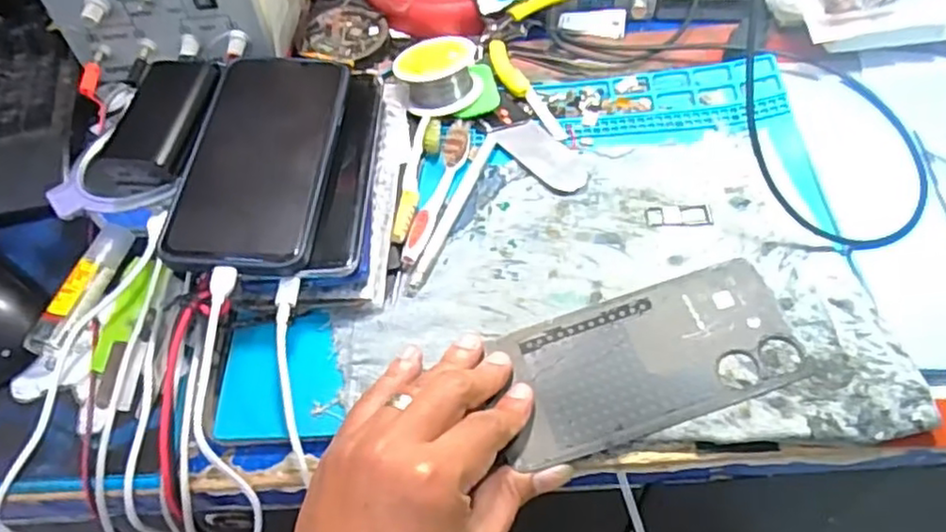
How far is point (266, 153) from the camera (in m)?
0.391
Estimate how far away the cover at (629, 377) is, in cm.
36.0
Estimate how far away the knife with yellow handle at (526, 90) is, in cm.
46.8
